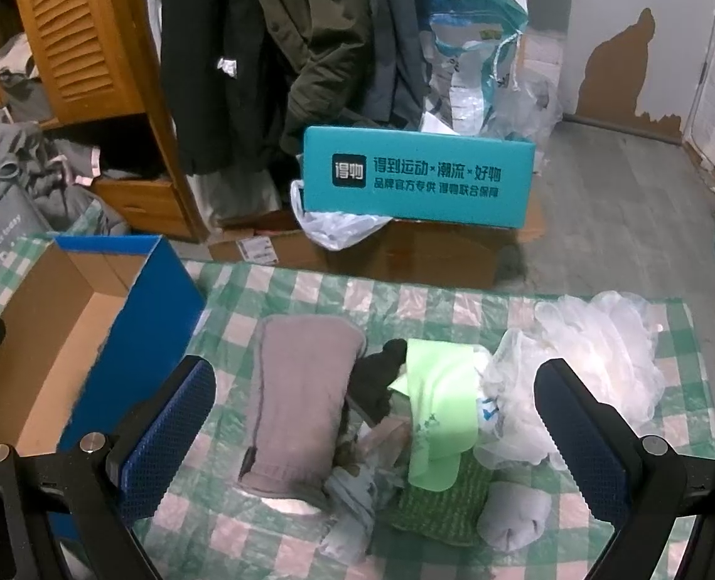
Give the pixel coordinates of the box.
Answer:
(39, 343)

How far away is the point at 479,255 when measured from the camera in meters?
0.66

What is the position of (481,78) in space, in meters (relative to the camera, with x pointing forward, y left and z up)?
(0.481, -0.178, 0.304)

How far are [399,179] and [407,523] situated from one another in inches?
17.54

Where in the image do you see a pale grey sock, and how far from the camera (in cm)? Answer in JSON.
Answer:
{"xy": [516, 515], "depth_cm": 26.0}

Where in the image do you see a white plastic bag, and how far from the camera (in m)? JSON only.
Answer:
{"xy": [598, 348], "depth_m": 0.241}

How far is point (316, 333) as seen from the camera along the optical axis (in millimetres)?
383

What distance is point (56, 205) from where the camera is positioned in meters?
0.83

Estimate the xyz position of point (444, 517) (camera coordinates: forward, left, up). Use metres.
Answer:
(0.278, -0.069, -0.192)

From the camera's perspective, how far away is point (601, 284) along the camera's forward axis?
0.85m

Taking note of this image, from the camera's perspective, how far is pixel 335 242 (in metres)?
0.60

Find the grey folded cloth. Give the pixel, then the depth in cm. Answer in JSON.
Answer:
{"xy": [296, 399], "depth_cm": 32.4}

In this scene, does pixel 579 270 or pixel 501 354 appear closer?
pixel 501 354

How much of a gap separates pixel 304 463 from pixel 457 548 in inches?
5.89

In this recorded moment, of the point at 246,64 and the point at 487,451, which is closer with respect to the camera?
the point at 487,451

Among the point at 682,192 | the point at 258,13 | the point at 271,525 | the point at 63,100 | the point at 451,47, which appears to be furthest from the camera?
the point at 682,192

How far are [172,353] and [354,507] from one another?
0.24 m

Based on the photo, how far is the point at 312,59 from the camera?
0.49 metres

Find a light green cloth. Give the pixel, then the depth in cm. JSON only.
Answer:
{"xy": [440, 412], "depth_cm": 30.5}

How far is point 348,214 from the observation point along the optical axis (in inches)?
23.25

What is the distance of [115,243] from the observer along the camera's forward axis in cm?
37.4

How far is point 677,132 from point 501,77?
150.6cm
